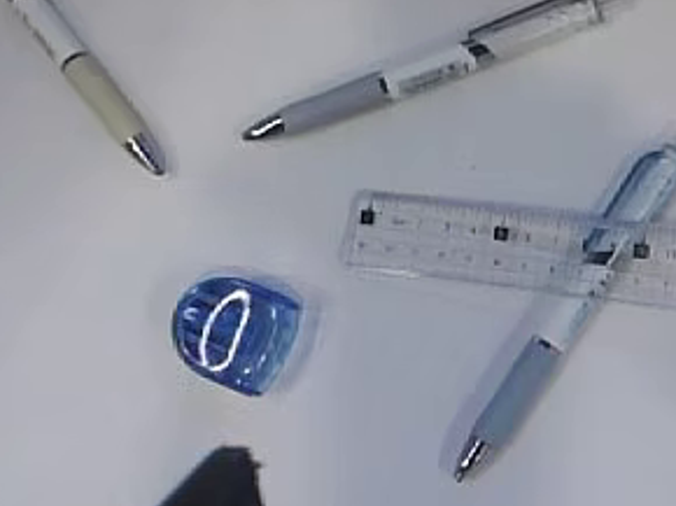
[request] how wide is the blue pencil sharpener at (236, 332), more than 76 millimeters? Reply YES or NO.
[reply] NO
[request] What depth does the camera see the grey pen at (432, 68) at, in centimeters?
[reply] 41.3 centimeters
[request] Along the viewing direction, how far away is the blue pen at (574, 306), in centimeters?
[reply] 39.3 centimeters
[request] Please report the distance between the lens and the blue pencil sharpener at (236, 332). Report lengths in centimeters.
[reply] 39.1 centimeters
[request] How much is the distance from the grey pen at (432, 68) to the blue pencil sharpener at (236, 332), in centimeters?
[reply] 11.6 centimeters
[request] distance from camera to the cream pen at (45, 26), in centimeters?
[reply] 42.8 centimeters
